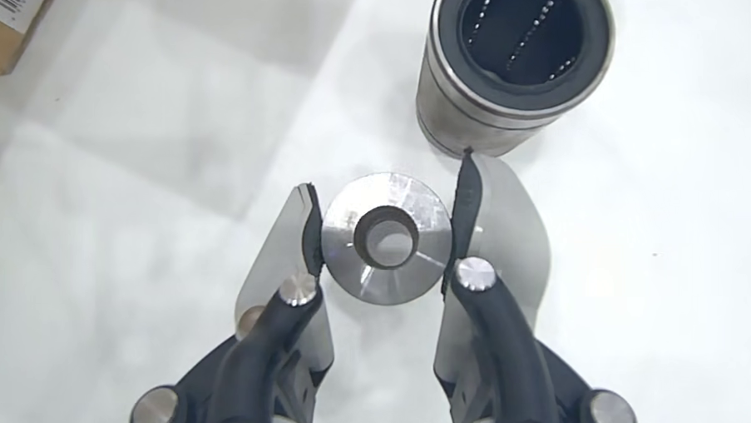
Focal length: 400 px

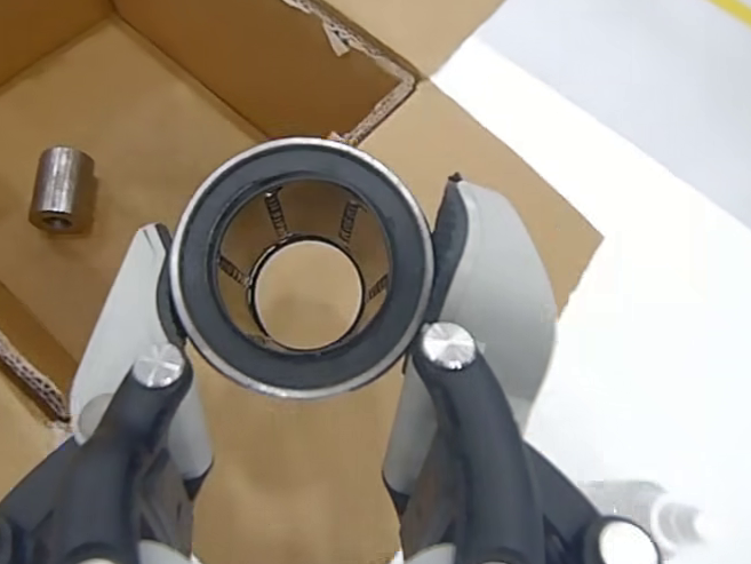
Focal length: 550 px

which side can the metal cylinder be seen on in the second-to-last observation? right
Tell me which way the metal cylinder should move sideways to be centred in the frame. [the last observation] right
